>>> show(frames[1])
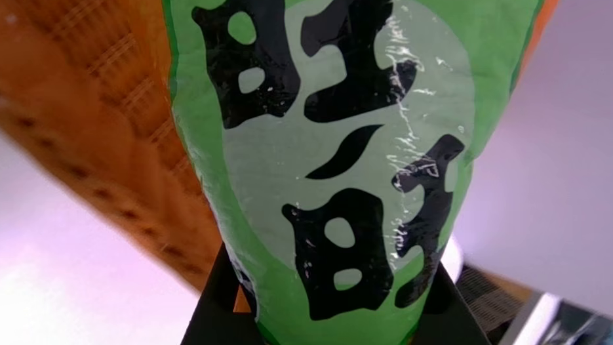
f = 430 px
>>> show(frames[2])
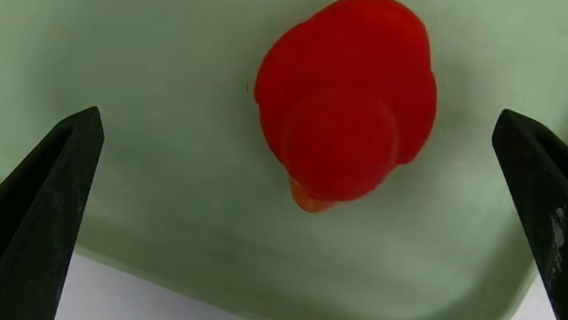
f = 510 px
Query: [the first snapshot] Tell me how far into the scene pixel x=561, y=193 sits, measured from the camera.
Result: about 13 inches
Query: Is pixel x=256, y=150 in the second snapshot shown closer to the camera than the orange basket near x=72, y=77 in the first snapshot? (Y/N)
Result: Y
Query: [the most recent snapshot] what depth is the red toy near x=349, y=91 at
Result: about 4 inches
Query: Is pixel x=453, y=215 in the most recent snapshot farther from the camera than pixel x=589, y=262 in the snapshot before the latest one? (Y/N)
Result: N
